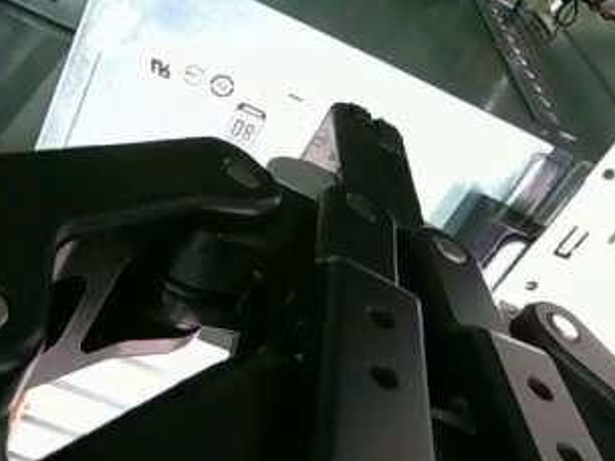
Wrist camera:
(1) For this image, is the camera closer to the point at x=160, y=127 or not, when compared with the point at x=184, y=403? Return a boolean.
Solution: false
(2) From where this photo was taken, how far away is the point at x=244, y=280?
Solution: Its depth is about 11.2 cm.
(3) Depth estimate for the point at x=105, y=246, please.
Solution: The point at x=105, y=246 sits about 9.6 cm away.
(4) Camera-to-point at x=115, y=23 range?
Solution: 20.6 cm or so.
(5) How far is the point at x=178, y=290 from me, looking through this camera?
Solution: The camera is 11.1 cm from the point at x=178, y=290.
(6) Let me know the depth of the point at x=412, y=119.
Solution: Looks like 22.0 cm.
